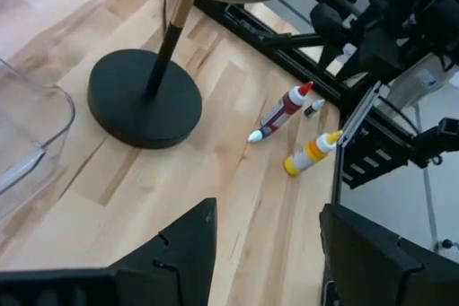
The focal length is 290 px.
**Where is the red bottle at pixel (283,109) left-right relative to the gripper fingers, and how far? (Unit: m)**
Right: 0.049 m

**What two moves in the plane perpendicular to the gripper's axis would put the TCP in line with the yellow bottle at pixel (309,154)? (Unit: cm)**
Right: 8.8 cm, down: 9.0 cm

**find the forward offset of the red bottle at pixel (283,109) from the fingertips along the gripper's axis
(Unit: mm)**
373 mm

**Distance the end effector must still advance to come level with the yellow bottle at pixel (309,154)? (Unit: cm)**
33.5 cm

